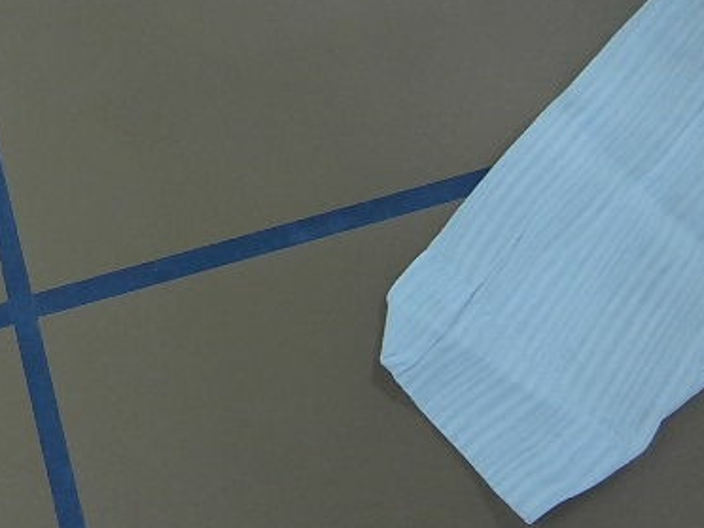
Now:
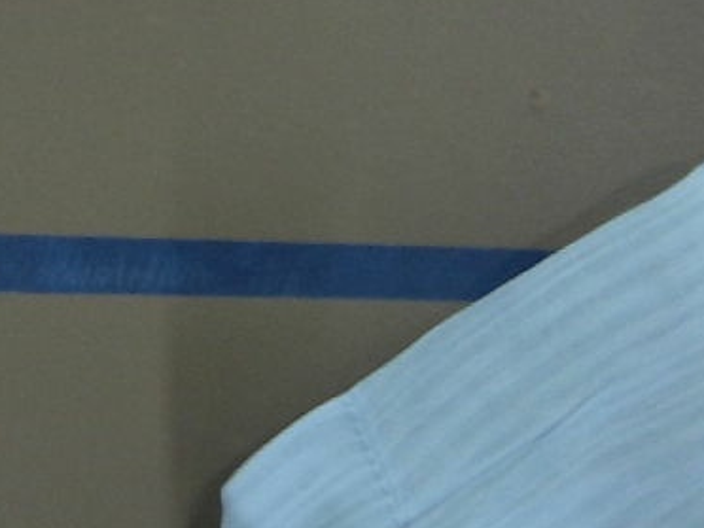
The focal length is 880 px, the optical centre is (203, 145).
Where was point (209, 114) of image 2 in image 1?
[331, 157]
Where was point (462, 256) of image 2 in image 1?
[454, 180]
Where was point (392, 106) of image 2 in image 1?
[403, 130]
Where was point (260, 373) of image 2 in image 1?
[388, 252]
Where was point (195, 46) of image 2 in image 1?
[316, 133]
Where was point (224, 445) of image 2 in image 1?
[383, 285]
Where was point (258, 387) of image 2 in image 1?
[389, 258]
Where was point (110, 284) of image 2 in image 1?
[316, 235]
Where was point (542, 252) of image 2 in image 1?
[486, 169]
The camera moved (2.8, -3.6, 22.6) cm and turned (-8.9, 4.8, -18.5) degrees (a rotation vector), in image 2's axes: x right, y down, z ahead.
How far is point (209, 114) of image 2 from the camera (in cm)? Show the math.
Same point in image 1: (331, 157)
Lens distortion: small
Without the rotation = (331, 157) rotated by (8.9, -4.8, 18.5) degrees = (270, 51)
Parallax in y = 51 - 114 = -63 px
Pixels from centre = 51 - 145 = -94 px
Depth = (focal length · move down - pixels from centre · move ahead) / parallax = (880 · (-3.6) - (-94) · 22.6) / (-63) = (-3168 - (-2124.4)) / (-63) = -1043.6 / (-63) = 16.6 cm
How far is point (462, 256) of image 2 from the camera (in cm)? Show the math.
Same point in image 1: (454, 180)
Lens distortion: small
Without the rotation = (454, 180) rotated by (8.9, -4.8, 18.5) degrees = (375, 111)
Parallax in y = 111 - 256 = -145 px
Pixels from centre = 111 - 145 = -34 px
Depth = (focal length · move down - pixels from centre · move ahead) / parallax = (880 · (-3.6) - (-34) · 22.6) / (-145) = (-3168 - (-768.4)) / (-145) = -2399.6 / (-145) = 16.5 cm
